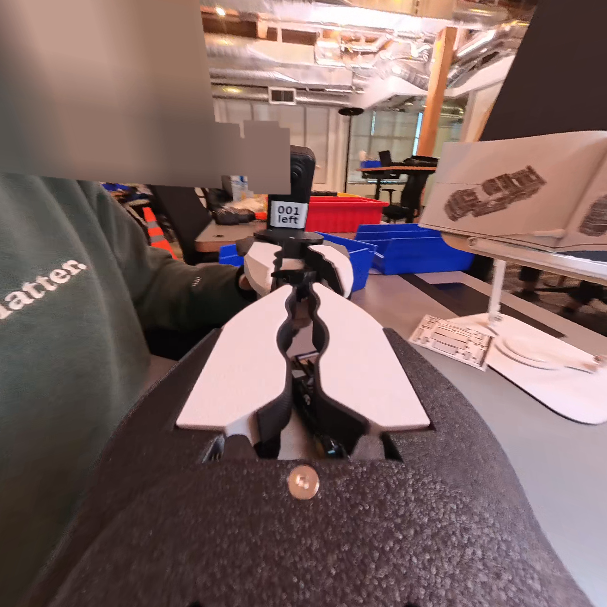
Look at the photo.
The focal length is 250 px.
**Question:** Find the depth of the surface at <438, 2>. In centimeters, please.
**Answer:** It's roughly 283.9 centimeters from the lens.

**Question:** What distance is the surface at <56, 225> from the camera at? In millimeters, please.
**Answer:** Somewhere near 220 millimeters.

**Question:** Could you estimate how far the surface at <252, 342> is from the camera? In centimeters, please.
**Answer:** 8.9 centimeters, roughly.

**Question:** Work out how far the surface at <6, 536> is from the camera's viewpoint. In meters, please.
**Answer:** The surface at <6, 536> sits about 0.153 meters away.

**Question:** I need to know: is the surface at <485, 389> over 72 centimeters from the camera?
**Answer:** No

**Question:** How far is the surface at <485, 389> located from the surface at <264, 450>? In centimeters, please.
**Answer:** My estimate is 28.1 centimeters.

